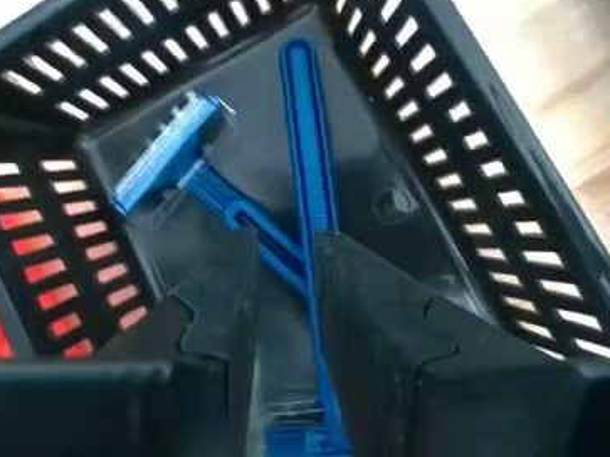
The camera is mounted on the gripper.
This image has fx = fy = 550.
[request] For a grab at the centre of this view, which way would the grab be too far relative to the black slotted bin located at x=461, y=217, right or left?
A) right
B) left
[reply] B)
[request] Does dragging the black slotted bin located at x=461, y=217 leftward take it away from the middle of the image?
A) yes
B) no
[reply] B)
